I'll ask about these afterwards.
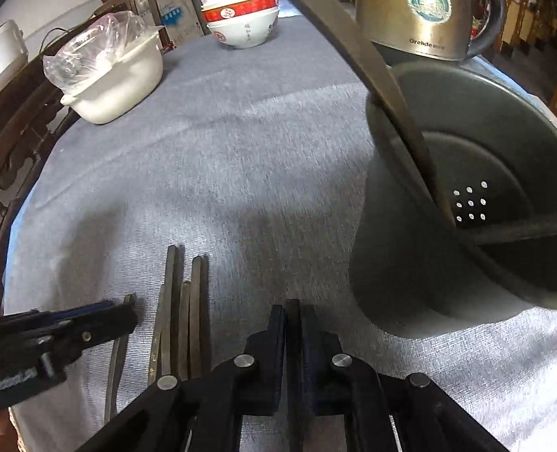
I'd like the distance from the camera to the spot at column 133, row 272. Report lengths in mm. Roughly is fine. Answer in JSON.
{"result_mm": 155}

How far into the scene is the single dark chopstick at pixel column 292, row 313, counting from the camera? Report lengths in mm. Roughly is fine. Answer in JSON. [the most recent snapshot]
{"result_mm": 123}

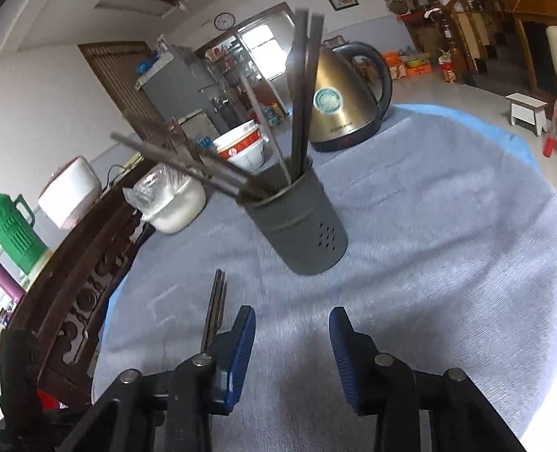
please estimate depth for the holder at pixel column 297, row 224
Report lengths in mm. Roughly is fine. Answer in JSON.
{"result_mm": 215}

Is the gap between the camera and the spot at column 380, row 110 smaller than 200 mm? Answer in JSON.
{"result": false}

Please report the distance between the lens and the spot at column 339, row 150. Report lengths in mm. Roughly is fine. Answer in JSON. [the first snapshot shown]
{"result_mm": 175}

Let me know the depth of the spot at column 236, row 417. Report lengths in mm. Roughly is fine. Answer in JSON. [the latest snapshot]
{"result_mm": 165}

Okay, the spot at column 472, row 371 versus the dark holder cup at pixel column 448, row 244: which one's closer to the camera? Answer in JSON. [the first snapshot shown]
{"result": "dark holder cup at pixel column 448, row 244"}

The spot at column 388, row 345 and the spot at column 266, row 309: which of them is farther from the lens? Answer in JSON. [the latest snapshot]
{"result": "spot at column 266, row 309"}

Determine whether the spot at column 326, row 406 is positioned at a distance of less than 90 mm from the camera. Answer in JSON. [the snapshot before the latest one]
{"result": true}

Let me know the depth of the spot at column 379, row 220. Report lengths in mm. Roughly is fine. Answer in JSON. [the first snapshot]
{"result_mm": 60}

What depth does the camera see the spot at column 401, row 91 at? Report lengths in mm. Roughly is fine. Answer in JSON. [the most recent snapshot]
{"result_mm": 2555}

